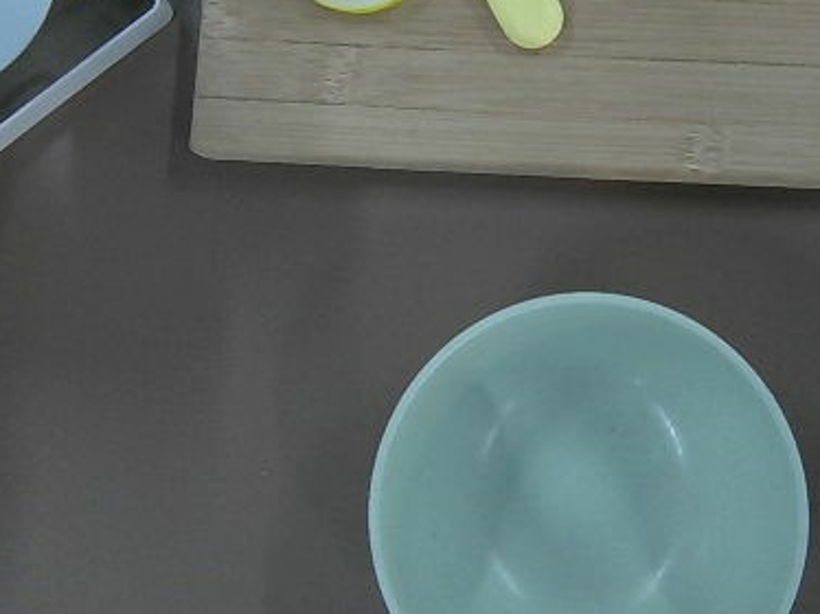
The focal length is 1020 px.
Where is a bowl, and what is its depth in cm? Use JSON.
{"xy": [590, 498], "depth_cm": 37.1}
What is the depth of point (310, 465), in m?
0.378
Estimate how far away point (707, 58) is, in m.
0.374
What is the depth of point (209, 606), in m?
0.374
